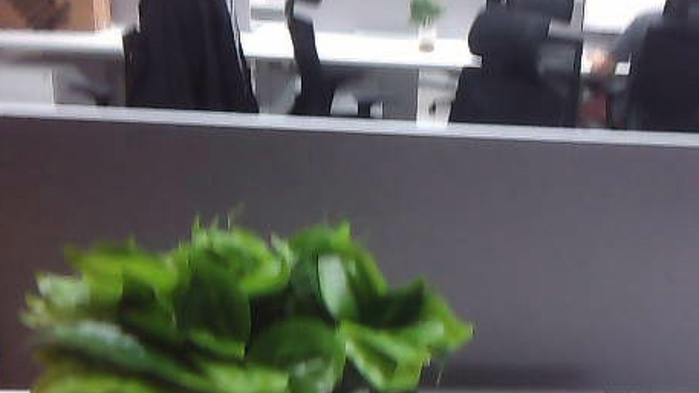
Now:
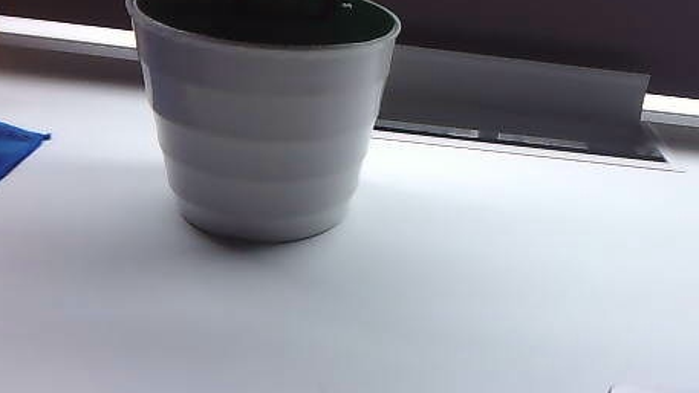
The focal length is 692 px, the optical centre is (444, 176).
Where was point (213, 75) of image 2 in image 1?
out of view
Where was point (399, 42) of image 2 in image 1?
hidden
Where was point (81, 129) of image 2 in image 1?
out of view
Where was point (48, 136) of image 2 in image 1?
out of view
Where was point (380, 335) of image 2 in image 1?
out of view
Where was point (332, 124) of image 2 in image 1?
out of view
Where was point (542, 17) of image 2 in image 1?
[498, 347]
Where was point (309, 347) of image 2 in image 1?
out of view
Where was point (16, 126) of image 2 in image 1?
out of view
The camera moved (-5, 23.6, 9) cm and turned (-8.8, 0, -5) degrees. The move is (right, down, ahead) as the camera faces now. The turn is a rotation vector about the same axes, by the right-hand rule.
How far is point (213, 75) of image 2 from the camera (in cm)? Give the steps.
Same point in image 1: out of view, so can't triangulate
Estimated depth ≈ 36.3 cm
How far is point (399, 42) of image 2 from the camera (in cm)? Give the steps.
Same point in image 1: hidden, so can't triangulate
Estimated depth ≈ 71.3 cm
